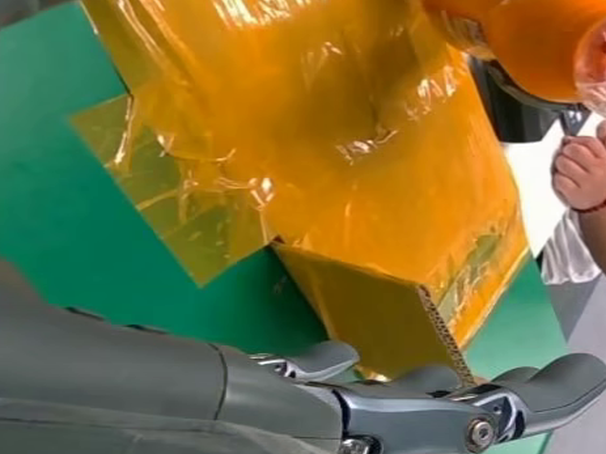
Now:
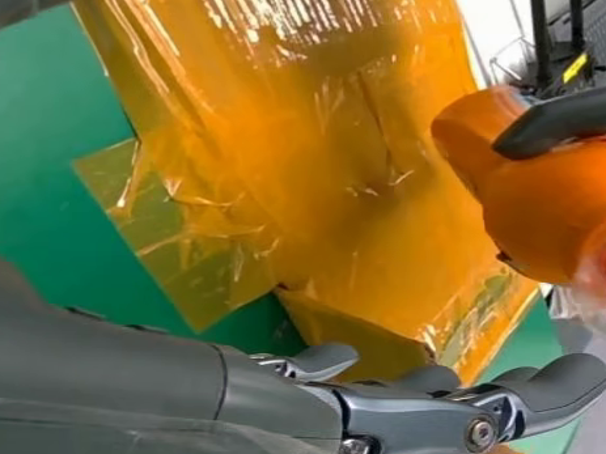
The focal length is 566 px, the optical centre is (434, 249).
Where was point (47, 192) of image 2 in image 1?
[46, 144]
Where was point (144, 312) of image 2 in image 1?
[146, 262]
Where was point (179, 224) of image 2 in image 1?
[176, 179]
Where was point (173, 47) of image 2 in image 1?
[158, 3]
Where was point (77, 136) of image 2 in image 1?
[71, 90]
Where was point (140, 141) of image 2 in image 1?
[133, 97]
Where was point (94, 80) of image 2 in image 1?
[84, 35]
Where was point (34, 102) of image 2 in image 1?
[27, 56]
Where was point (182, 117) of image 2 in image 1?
[172, 73]
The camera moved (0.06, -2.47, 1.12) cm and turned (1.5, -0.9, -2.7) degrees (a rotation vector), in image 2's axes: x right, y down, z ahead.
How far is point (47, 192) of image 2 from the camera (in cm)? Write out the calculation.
Same point in image 1: (46, 144)
Lens distortion: small
With the camera's turn undone = (46, 144) rotated by (-1.5, 0.9, 2.7) degrees = (66, 143)
Parallax in y = 143 - 192 = -49 px
Pixels from centre = 143 - 249 = -106 px
Depth = (focal length * move down - pixels from centre * move ahead) / parallax = (566 * (-2.47) - (-106) * 1.12) / (-49) = (-1398.02 - (-118.72)) / (-49) = -1279.3 / (-49) = 26.1 cm
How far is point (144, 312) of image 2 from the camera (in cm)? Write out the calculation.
Same point in image 1: (146, 262)
Lens distortion: small
With the camera's turn undone = (146, 262) rotated by (-1.5, 0.9, 2.7) degrees = (156, 263)
Parallax in y = 263 - 312 = -49 px
Pixels from centre = 263 - 249 = 14 px
Depth = (focal length * move down - pixels from centre * move ahead) / parallax = (566 * (-2.47) - 14 * 1.12) / (-49) = (-1398.02 - 15.68) / (-49) = -1413.7 / (-49) = 28.9 cm
